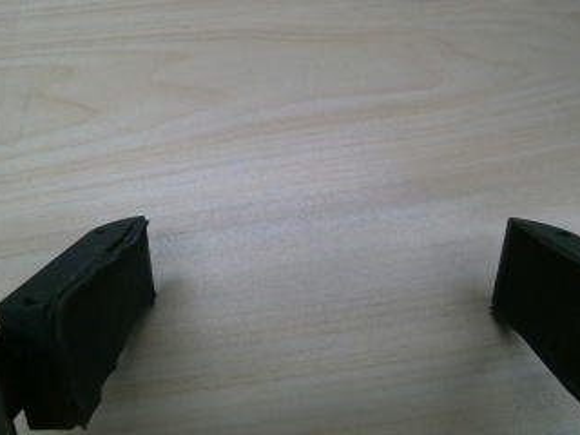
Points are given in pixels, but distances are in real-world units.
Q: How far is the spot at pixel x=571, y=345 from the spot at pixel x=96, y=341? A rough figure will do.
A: about 0.08 meters
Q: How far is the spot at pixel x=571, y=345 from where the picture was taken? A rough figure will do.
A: about 0.07 meters
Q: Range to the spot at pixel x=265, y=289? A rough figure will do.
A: about 0.10 meters
